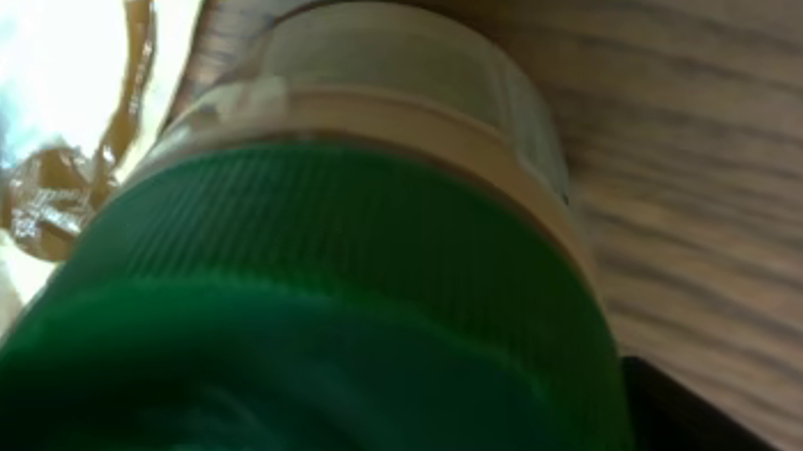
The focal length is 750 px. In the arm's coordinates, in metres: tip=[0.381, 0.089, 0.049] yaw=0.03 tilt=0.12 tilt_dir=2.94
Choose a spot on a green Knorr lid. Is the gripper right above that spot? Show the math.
Green Knorr lid: at (304, 360)
Spot straight below the gripper: (376, 184)
Offset right in the image ≈ 0.001 m
Offset up in the image ≈ 0.027 m, after correcting for the viewing angle (in raw pixels, the point is below the landing spot)
Image right, in the arm's axes = (cos(yaw), sin(yaw)) = (cos(0.03), sin(0.03)) = (1.000, 0.030)
Image up, in the arm's axes = (-sin(yaw), cos(yaw)) = (-0.030, 1.000)
Move = offset right × image right + offset up × image up = 0.001 × (1.000, 0.030) + 0.027 × (-0.030, 1.000) = (0.000, 0.027) m
New position = tip + move = (0.381, 0.089) + (0.000, 0.027) = (0.381, 0.116) m
Length of the move = √(0.000² + 0.027²) = 0.027 m
Lined up (within 0.02 m)? 0.027 ≥ 0.02, so no
